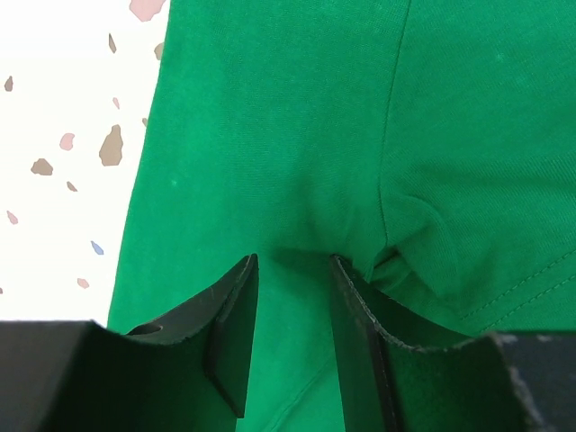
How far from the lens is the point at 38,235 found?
0.733 ft

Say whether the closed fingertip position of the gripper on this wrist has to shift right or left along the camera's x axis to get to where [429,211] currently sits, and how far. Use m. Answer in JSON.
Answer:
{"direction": "right", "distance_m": 0.051}

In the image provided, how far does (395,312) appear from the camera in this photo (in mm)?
86

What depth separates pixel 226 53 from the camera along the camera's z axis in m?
0.141

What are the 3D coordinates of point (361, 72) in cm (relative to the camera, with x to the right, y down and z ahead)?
(2.4, -5.3, 12.6)

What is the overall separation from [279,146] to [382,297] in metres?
0.076

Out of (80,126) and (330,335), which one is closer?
(330,335)

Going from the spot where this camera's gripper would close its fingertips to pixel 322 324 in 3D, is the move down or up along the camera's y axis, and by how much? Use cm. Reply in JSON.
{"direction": "down", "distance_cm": 3.0}

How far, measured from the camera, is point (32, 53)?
0.183 metres

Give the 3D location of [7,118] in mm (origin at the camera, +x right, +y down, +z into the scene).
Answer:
(-167, -60, 203)

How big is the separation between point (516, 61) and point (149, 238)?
0.562ft

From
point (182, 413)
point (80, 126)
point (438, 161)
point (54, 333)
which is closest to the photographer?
point (54, 333)

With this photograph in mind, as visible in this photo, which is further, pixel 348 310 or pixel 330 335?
pixel 330 335

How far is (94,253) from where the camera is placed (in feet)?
0.687

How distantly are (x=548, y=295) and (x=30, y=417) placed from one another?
0.478 feet

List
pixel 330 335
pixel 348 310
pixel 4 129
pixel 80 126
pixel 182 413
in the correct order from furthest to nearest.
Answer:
pixel 4 129
pixel 80 126
pixel 330 335
pixel 348 310
pixel 182 413

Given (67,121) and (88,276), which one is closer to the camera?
(67,121)

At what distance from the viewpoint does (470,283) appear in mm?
134

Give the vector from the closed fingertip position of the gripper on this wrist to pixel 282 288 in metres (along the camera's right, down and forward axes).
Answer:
(-0.005, 0.013, 0.016)

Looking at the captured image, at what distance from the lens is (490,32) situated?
106 mm

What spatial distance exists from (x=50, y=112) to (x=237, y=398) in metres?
0.184

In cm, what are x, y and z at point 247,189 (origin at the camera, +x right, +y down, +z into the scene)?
(-2.1, -1.4, 15.5)

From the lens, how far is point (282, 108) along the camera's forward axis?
0.459 ft

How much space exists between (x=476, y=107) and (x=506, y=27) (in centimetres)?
2.3

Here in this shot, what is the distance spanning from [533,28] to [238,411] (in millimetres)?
140

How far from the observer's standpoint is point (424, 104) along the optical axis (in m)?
0.121

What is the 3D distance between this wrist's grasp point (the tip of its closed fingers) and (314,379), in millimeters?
65
